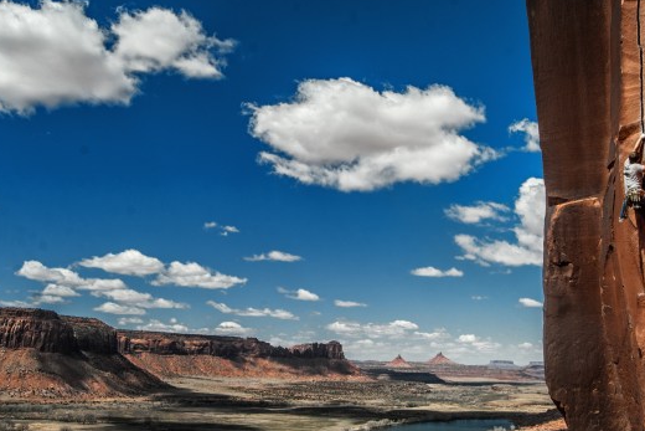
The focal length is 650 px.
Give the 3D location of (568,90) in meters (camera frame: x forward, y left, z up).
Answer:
(13.12, -5.05, 2.57)

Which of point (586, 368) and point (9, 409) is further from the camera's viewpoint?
point (9, 409)

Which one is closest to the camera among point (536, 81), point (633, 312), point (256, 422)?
point (633, 312)

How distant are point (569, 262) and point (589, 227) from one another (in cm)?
85

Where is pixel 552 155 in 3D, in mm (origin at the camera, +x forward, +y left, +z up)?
(13653, -4897, 1270)

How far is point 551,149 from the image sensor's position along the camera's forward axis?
44.8 feet

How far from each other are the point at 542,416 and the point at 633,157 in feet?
244

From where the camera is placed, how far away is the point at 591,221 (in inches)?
521

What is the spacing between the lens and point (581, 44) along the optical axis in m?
12.8

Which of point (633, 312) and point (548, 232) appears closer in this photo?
point (633, 312)

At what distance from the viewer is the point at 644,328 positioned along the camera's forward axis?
36.5ft

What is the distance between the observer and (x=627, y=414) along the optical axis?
12562 mm

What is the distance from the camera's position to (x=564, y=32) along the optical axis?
1296cm

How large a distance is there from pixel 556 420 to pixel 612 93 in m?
54.7

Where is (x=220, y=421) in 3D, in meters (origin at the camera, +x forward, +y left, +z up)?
(71.14, 11.12, -22.36)

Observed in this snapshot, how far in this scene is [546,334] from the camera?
13995 millimetres

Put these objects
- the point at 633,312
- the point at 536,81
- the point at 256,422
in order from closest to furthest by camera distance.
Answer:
the point at 633,312
the point at 536,81
the point at 256,422

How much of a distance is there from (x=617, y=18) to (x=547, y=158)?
3287 mm

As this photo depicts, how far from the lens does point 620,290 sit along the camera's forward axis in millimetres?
12018

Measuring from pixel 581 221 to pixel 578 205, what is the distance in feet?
1.12

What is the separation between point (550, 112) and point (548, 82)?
628 millimetres

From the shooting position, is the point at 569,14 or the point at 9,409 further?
the point at 9,409

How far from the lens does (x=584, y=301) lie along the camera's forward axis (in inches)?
520
